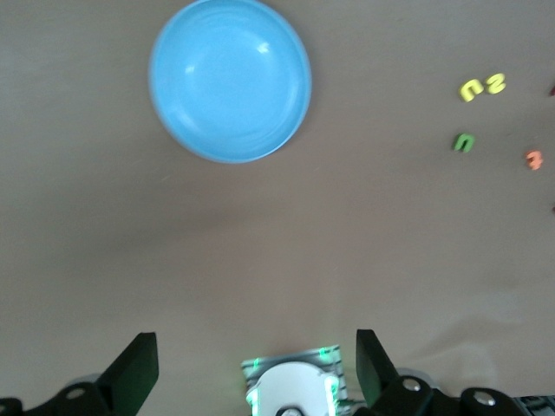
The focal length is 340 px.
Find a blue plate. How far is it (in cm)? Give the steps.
Pixel: (230, 67)
Endpoints: (150, 81), (310, 81)
Size in pixels = 310 - 150 = 160 px
Actual size: about 20.0 cm
Depth = focal length * actual size / size in pixels = 340 * 20.0 / 160 = 42.5 cm
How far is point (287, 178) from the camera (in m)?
0.499
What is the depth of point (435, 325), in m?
0.637
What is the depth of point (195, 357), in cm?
64.7
